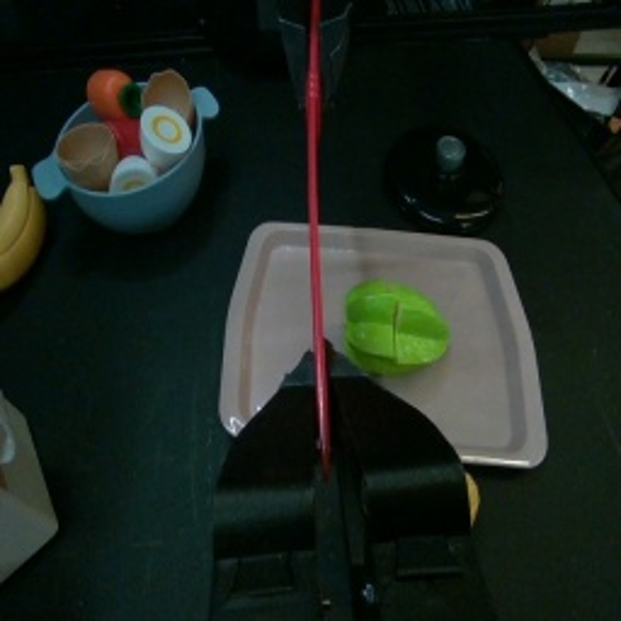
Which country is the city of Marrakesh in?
Marrakesh is in Morocco.
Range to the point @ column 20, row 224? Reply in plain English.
The camera is 0.292 metres from the point @ column 20, row 224.
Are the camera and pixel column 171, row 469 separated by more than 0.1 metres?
yep
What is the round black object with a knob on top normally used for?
It is a lid, normally used to cover a pot or pan.
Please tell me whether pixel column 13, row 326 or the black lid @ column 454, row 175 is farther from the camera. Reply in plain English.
My answer is the black lid @ column 454, row 175.
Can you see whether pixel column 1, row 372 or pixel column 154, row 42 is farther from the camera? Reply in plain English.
It's pixel column 154, row 42.
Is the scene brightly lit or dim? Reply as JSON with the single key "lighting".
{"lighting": "dim"}
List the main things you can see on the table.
Blue bowl of toy food, bananas, black lid, tray, green fruit
